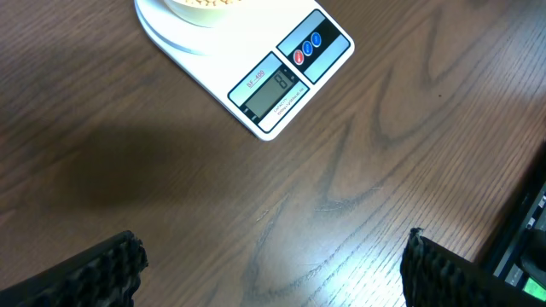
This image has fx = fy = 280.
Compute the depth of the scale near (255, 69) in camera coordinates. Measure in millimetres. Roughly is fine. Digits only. 276
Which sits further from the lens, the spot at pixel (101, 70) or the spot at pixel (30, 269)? spot at pixel (101, 70)
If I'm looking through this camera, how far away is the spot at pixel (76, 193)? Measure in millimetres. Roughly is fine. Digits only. 255
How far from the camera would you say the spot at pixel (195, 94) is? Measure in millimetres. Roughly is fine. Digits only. 286
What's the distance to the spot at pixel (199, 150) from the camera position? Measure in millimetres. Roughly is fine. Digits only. 276
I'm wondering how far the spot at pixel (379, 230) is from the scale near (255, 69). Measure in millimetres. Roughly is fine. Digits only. 207
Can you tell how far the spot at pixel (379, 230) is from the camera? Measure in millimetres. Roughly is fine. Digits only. 285
